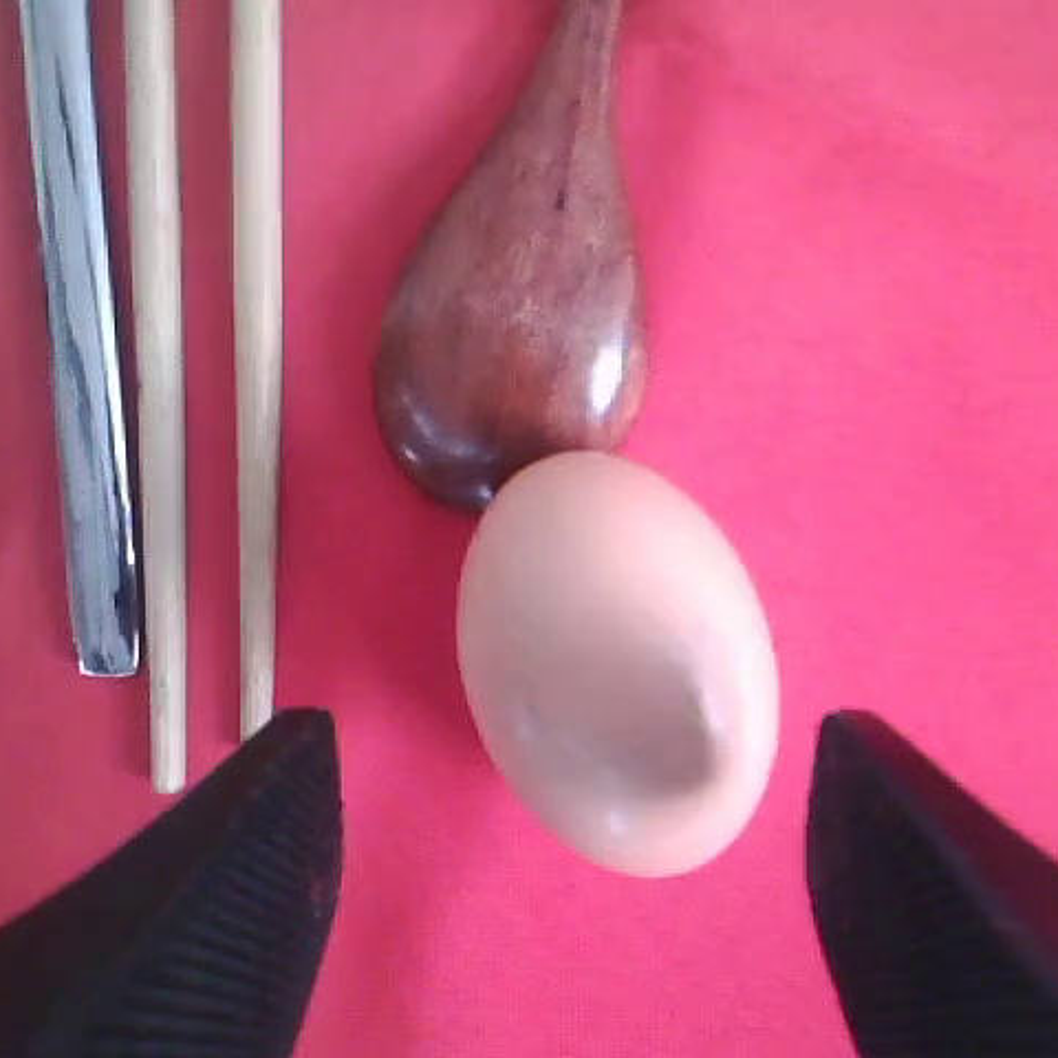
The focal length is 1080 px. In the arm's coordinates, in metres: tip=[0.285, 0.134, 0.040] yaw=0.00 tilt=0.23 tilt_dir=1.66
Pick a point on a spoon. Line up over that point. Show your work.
Spoon: pixel (514, 331)
Going straight down, the gripper lands at: (583, 744)
Gap right in the picture ≈ -0.011 m
Gap up in the picture ≈ 0.051 m
Picture right, in the arm's axes = (cos(yaw), sin(yaw)) = (cos(0.00), sin(0.00)) = (1.000, 0.000)
Picture up, in the arm's axes = (-sin(yaw), cos(yaw)) = (0.000, 1.000)
Move = gap right * picture right + gap up * picture up = -0.011 * (1.000, 0.000) + 0.051 * (0.000, 1.000) = (-0.011, 0.051) m
New position = tip + move = (0.285, 0.134) + (-0.011, 0.051) = (0.274, 0.185) m
Distance to move = sqrt((-0.011)^2 + 0.051^2) = 0.052 m
Lined up before moving (within 0.02 m)? 0.052 >= 0.02, so no
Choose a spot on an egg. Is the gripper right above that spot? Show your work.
Egg: pixel (618, 657)
Going straight down, the gripper lands at: (583, 744)
Gap right in the picture ≈ 0.004 m
Gap up in the picture ≈ 0.011 m
Picture right, in the arm's axes = (cos(yaw), sin(yaw)) = (cos(0.00), sin(0.00)) = (1.000, 0.000)
Picture up, in the arm's axes = (-sin(yaw), cos(yaw)) = (0.000, 1.000)
Move = gap right * picture right + gap up * picture up = 0.004 * (1.000, 0.000) + 0.011 * (0.000, 1.000) = (0.004, 0.011) m
New position = tip + move = (0.285, 0.134) + (0.004, 0.011) = (0.289, 0.145) m
Distance to move = sqrt(0.004^2 + 0.011^2) = 0.012 m
Lined up (within 0.02 m)? 0.012 < 0.02, so yes
